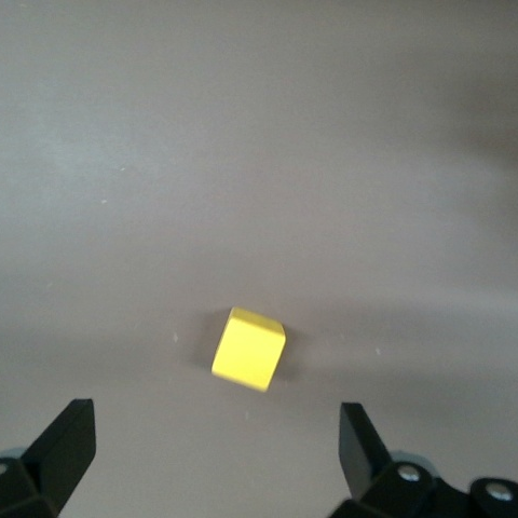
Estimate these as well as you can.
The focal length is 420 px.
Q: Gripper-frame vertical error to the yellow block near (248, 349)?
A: Down by 1.4 in.
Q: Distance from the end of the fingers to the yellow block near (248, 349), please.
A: 7.2 in.
